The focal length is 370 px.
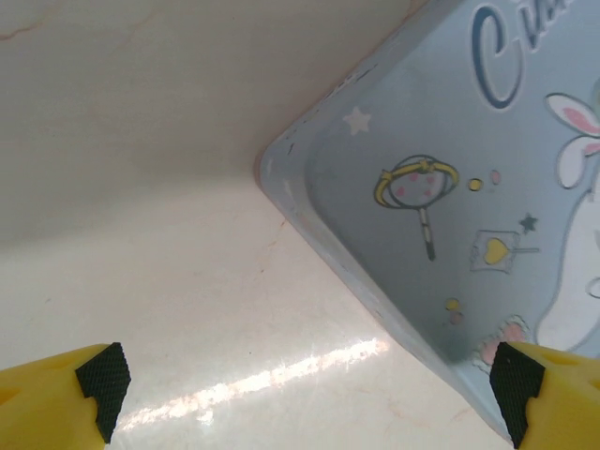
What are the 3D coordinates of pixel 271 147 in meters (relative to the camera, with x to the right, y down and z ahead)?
(-0.011, -0.030, 0.144)

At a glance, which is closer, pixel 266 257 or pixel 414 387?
pixel 266 257

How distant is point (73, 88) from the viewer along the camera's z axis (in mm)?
127

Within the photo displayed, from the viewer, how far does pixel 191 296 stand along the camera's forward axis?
149mm

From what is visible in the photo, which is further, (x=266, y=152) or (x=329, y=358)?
(x=329, y=358)

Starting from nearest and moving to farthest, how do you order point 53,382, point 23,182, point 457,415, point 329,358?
1. point 53,382
2. point 23,182
3. point 329,358
4. point 457,415

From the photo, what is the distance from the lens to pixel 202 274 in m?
0.15

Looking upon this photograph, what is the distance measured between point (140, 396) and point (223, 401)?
0.03 m

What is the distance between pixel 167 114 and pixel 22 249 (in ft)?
0.23

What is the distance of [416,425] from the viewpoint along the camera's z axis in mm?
193

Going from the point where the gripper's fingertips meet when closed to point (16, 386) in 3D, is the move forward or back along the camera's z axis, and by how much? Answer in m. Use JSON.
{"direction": "back", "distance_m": 0.022}

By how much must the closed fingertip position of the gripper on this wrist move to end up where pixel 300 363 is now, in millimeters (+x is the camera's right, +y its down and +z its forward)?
(-2, 28, 74)

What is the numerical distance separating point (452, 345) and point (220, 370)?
10.0 centimetres

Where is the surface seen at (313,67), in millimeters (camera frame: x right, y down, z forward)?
(5, -64, 151)

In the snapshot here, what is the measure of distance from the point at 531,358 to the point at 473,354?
0.076 ft

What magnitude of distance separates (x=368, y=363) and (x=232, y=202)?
0.10 meters

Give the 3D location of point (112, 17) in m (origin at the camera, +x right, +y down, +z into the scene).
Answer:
(-0.066, -0.072, 0.128)

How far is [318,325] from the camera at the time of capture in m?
0.17

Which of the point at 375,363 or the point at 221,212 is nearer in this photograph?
the point at 221,212

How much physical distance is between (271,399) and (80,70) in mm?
152

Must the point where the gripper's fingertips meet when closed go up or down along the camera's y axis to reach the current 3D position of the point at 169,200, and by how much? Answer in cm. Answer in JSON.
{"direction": "up", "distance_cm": 4.4}

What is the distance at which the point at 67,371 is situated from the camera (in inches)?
2.95

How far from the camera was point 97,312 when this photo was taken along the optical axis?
13.9cm

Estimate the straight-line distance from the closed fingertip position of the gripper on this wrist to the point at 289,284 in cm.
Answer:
6.8

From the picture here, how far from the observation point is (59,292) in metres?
0.13

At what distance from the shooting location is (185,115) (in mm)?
139

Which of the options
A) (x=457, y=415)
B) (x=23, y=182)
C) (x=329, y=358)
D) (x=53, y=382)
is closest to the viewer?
(x=53, y=382)
